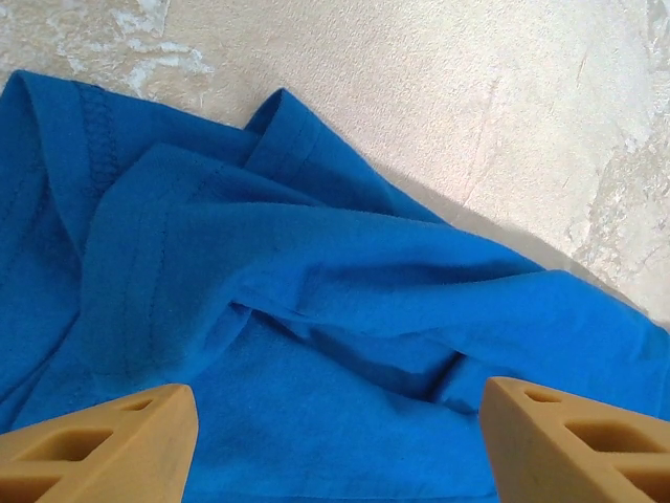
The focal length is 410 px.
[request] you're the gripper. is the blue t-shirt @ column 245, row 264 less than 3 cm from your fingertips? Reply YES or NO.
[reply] NO
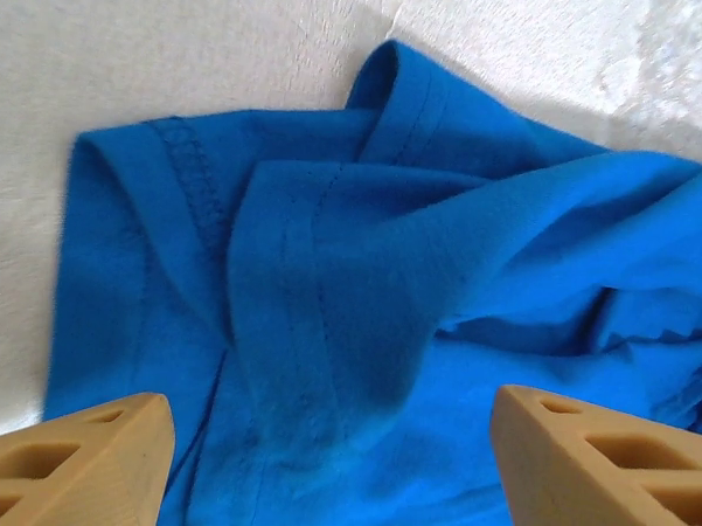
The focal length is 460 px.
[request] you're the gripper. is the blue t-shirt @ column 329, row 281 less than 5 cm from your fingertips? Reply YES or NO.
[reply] YES
